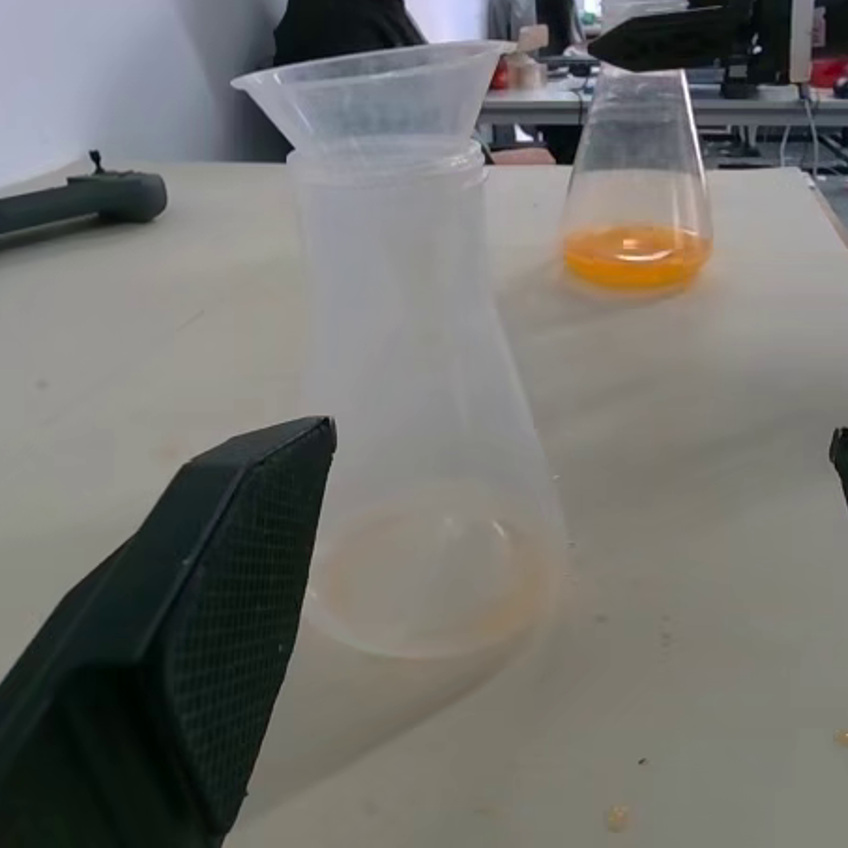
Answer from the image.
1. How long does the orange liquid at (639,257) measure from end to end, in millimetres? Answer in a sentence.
The longest visible dimension of the orange liquid at (639,257) is 85 mm.
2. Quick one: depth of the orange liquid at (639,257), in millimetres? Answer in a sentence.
The camera depth at the orange liquid at (639,257) is 424 mm.
